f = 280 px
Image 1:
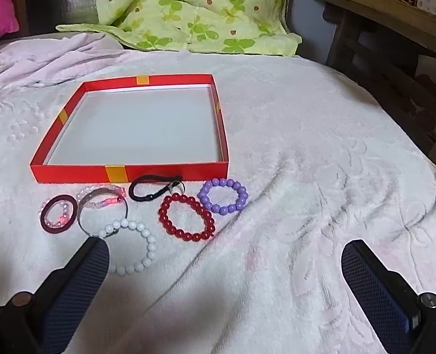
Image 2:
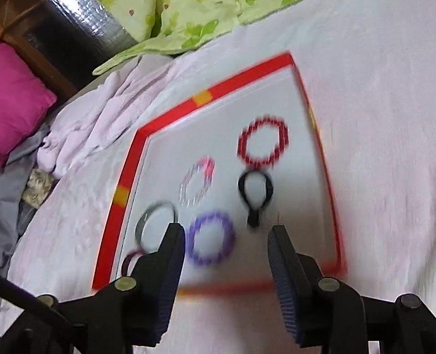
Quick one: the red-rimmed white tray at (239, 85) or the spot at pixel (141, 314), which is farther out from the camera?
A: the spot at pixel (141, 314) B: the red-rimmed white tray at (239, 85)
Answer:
B
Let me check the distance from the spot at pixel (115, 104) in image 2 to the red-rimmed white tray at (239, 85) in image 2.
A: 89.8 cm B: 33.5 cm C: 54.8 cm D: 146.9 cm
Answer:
B
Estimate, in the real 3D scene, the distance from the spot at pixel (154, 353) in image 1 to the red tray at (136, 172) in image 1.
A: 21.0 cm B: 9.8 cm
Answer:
A
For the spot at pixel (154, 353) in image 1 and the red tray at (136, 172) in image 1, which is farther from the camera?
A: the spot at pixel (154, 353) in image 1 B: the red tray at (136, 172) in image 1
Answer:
B
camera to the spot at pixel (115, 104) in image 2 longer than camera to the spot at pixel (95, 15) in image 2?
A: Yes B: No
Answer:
B
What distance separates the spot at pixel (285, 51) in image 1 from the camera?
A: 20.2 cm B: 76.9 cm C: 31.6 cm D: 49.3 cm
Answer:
B
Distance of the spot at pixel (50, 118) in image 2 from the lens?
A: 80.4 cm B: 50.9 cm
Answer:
A
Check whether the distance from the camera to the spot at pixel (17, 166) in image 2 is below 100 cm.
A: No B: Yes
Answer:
B
